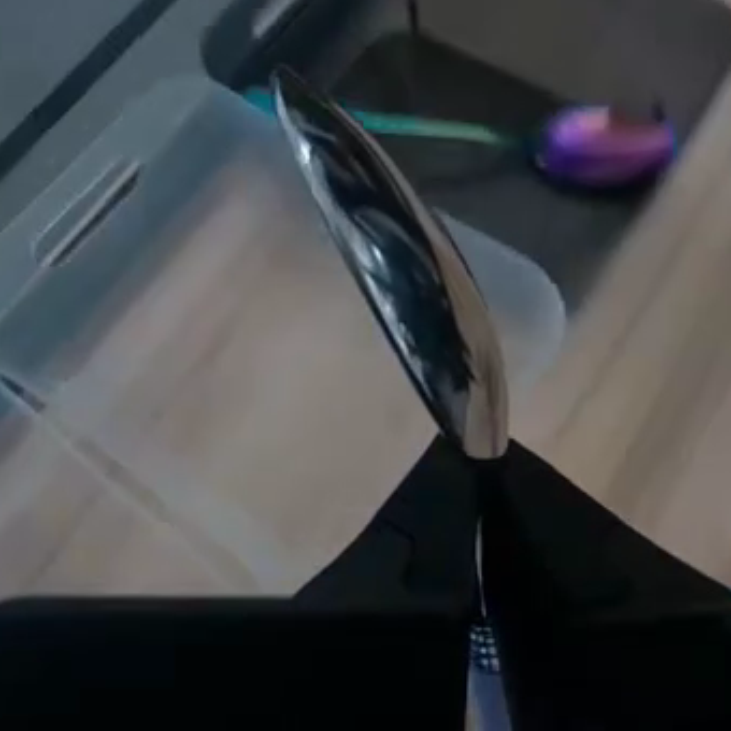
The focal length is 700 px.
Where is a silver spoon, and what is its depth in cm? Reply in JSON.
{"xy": [394, 239], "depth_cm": 9.5}
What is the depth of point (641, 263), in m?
0.322
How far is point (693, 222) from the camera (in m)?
0.329
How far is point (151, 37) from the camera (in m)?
0.392
